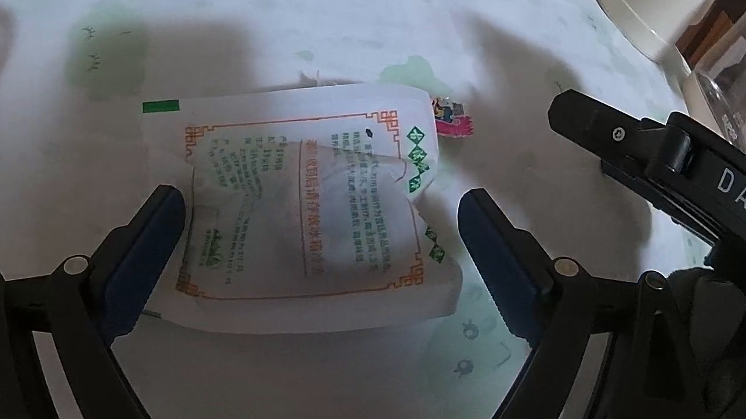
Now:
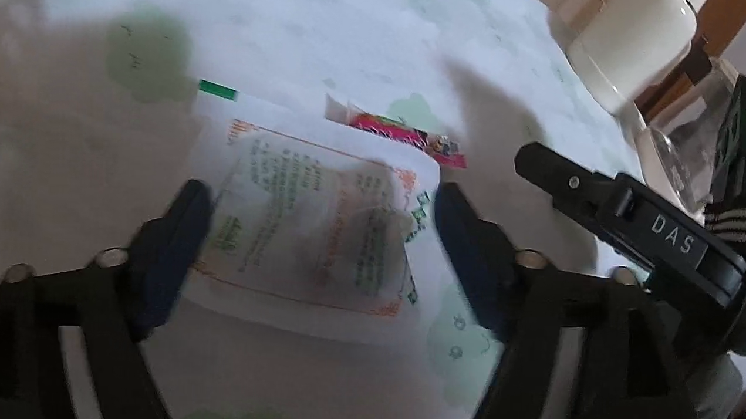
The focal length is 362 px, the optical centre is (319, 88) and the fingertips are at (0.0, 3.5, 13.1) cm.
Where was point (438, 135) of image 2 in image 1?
[438, 98]
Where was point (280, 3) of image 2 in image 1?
out of view
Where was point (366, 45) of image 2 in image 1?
[352, 9]
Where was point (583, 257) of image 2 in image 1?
[631, 233]
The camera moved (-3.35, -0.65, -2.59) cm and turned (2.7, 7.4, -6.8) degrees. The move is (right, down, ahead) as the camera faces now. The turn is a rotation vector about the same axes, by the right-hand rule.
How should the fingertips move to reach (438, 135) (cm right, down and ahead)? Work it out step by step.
Same point in image 1: (438, 98)
Lens distortion: small
Corrected for the turn = (438, 98) rotated by (-2.7, -7.4, 6.8) degrees = (385, 125)
Parallax in x = 385 - 438 = -53 px
Pixels from centre = 385 - 319 = 66 px
Depth = (focal length × move right - pixels from centre × move ahead) / parallax = (362 × (-3.35) - 66 × (-2.59)) / (-53) = (-1212.7 - (-170.94)) / (-53) = -1041.76 / (-53) = 19.7 cm
Right of the camera ≈ 6.8 cm
Down from the camera ≈ 2.7 cm
Offset = (right, down, depth) - fingertips = (6.8, 2.7, 19.7) - (0.0, 3.5, 13.1) = (6.8, -0.8, 6.6) cm
If I closed now, would that point be between the fingertips? no
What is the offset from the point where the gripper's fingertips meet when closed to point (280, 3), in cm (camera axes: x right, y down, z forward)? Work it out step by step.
Same point in image 1: out of view, so can't triangulate
Depth by eye ≈ 22.7 cm
Right of the camera ≈ -2.5 cm
Down from the camera ≈ -5.5 cm
Offset = (right, down, depth) - fingertips = (-2.5, -5.5, 22.7) - (0.0, 3.5, 13.1) = (-2.5, -9.0, 9.6) cm
If I closed now, would that point be between the fingertips? no
